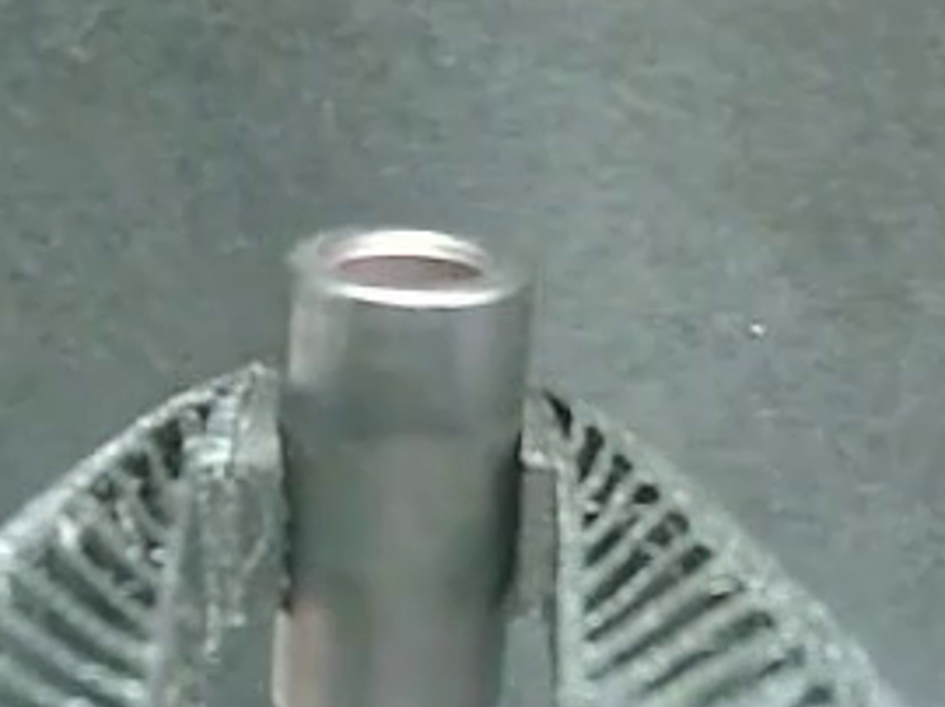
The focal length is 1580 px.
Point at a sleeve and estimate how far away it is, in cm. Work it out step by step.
Pixel: (404, 523)
Opposite edges: (284, 483), (518, 494)
Size in the image = sqrt((518 - 284)^2 + (494 - 483)^2) = 234 px
True size ≈ 1.8 cm
Distance from the camera = focal length * true size / size in the image = 1580 * 1.8 / 234 = 12.2 cm
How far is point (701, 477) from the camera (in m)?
0.238
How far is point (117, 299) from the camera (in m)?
0.253
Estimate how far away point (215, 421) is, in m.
0.124
